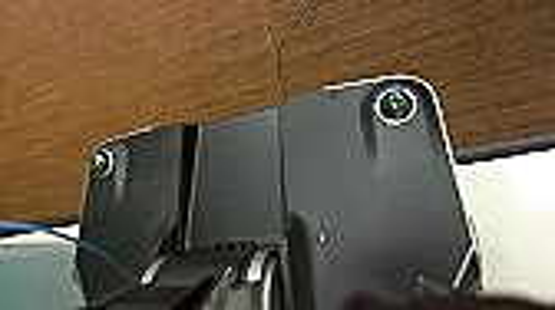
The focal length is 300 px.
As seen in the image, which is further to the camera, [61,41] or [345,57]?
[61,41]

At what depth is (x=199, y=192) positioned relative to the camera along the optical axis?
0.53 meters

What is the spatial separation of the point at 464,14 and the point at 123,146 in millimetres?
768

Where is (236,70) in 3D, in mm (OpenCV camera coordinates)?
(-113, -236, 835)

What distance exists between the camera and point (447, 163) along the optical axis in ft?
1.27

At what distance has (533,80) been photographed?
60.0 centimetres

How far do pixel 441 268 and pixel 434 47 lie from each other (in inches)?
20.15

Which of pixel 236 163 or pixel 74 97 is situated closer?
pixel 236 163

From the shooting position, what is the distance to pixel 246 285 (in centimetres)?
32.3

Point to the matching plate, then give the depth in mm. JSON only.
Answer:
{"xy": [332, 189], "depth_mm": 423}

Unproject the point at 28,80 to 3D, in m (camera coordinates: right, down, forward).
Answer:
(-0.945, -0.283, 1.132)

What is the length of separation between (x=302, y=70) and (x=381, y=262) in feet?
1.71

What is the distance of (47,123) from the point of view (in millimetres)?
1081

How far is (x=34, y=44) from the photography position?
115.1 cm

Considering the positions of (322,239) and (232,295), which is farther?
(322,239)

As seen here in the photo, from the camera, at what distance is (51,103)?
1.09 meters

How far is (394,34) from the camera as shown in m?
0.70

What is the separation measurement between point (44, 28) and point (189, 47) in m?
0.68
